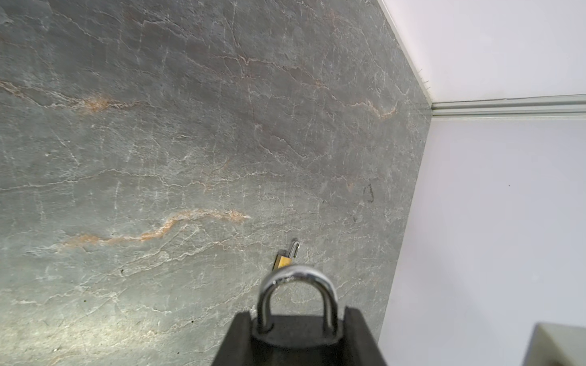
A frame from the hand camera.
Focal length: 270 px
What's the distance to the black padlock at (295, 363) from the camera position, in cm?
8.1
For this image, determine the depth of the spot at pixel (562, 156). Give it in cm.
59.3
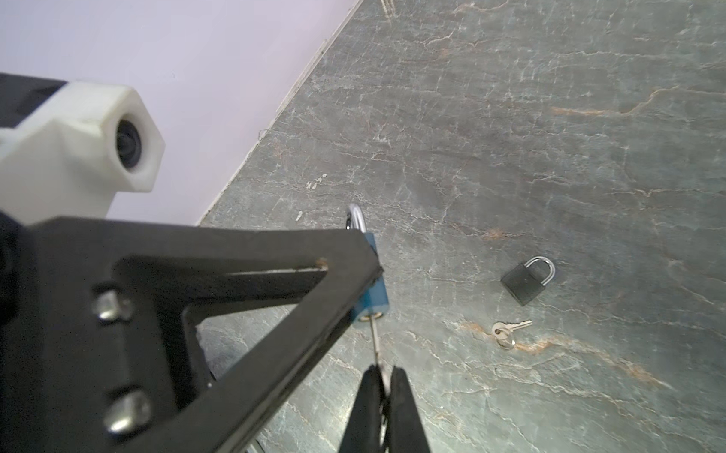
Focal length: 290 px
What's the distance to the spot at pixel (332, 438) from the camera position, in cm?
32.3
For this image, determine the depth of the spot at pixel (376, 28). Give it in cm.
51.1
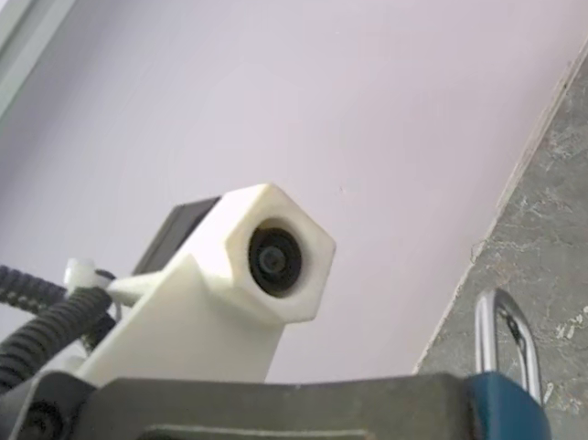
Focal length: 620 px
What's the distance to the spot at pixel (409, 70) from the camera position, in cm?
59.9
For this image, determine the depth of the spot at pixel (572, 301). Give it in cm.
45.7
